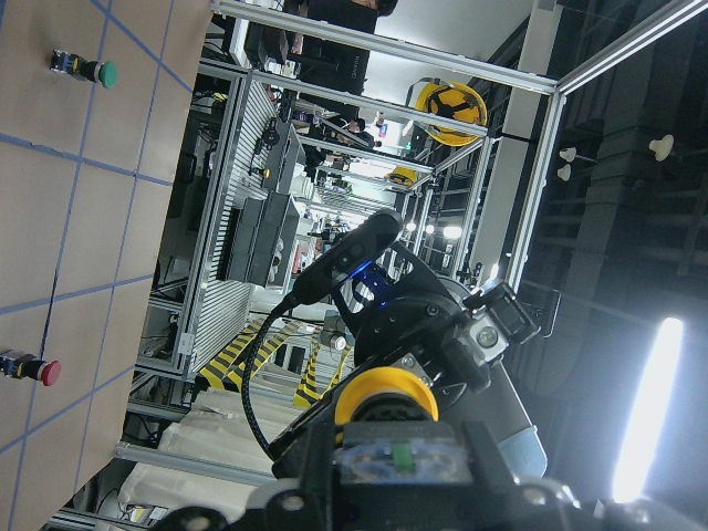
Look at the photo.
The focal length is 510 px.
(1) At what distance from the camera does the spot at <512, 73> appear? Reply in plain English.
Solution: It's roughly 128.8 centimeters from the lens.
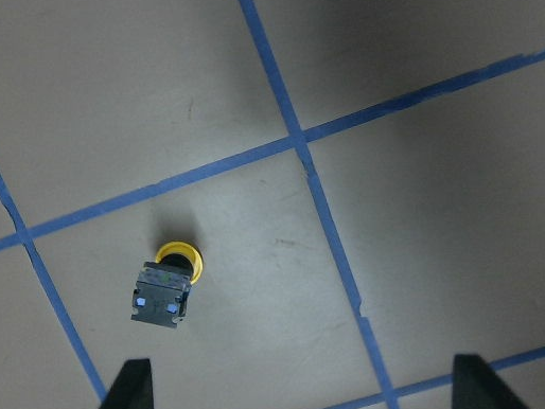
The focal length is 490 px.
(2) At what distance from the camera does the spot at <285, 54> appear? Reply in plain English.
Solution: It's roughly 36.2 centimeters from the lens.
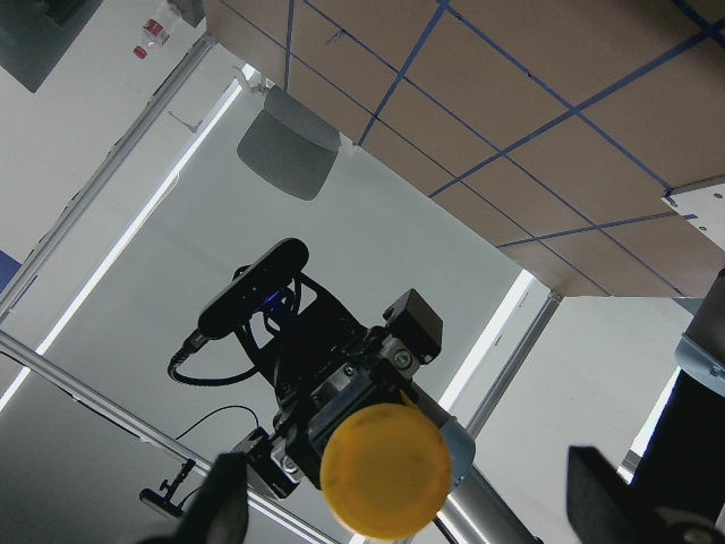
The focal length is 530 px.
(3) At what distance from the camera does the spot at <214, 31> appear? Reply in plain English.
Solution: It's roughly 130.8 centimeters from the lens.
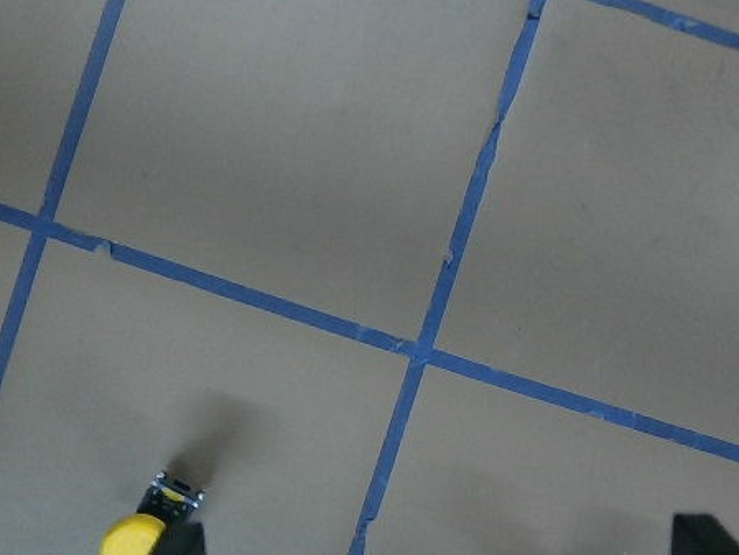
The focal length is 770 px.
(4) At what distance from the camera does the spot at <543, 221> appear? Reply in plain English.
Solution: It's roughly 46.3 centimeters from the lens.
